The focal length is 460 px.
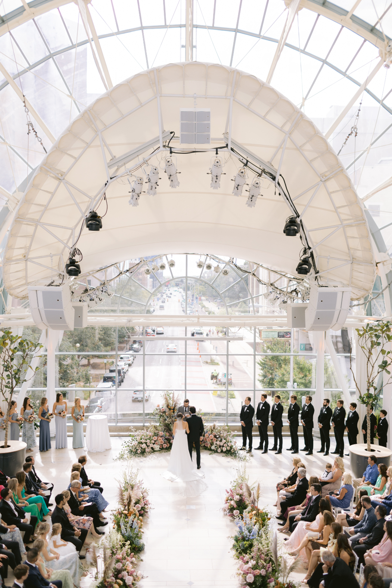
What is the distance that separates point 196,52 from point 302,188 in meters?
5.65

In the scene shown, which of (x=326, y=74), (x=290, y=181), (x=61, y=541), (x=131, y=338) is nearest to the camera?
(x=61, y=541)

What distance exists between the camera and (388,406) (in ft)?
42.0

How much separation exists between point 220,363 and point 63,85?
33.4ft

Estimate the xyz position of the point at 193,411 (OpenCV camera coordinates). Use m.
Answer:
(-0.07, 2.94, 11.43)

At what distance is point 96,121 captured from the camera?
7.23m

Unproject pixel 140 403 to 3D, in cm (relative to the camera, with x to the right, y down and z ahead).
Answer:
(-198, 392, 1630)

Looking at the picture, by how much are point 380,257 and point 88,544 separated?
10957 millimetres

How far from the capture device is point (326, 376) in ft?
55.4

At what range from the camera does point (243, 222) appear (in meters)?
10.4

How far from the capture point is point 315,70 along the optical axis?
12.0 m

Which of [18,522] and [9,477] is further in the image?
[9,477]

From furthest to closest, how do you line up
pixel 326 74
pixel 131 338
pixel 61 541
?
pixel 131 338 > pixel 326 74 > pixel 61 541

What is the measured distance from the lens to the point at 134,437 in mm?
13000

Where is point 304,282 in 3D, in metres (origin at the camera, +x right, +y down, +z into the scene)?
(3.02, -0.31, 12.63)

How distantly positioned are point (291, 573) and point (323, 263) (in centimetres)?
668

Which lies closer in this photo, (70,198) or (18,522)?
(18,522)

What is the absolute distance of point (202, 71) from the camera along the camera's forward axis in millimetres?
6781

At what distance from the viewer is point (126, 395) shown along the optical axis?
16312 millimetres

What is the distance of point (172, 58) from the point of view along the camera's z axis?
12156 mm

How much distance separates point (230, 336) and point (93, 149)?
30.5ft

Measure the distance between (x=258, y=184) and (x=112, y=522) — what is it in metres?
6.70
